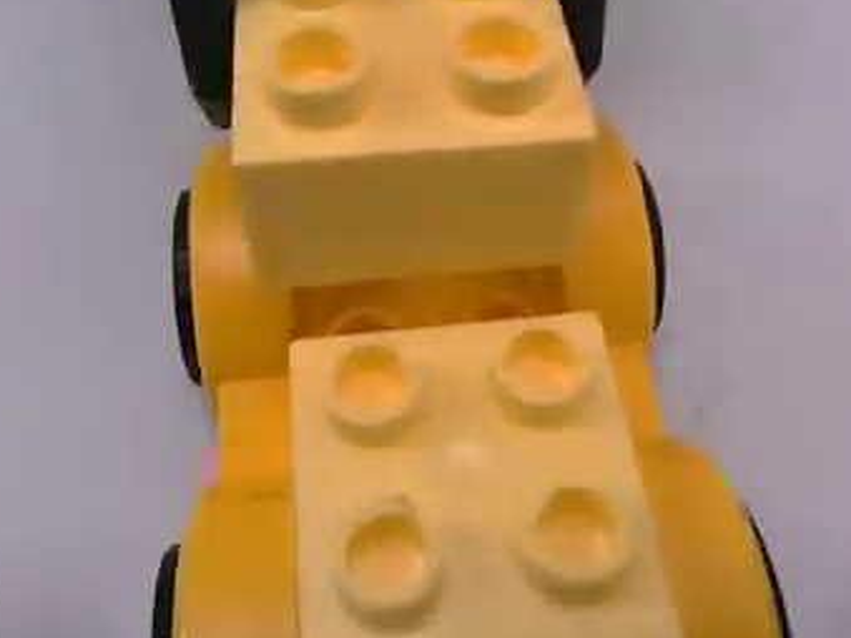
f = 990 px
How far is the pale yellow block at pixel 483,594 from the end of the gripper fingers? Answer in a sentence.
=> The pale yellow block at pixel 483,594 sits 1.3 centimetres from the gripper's fingertips.
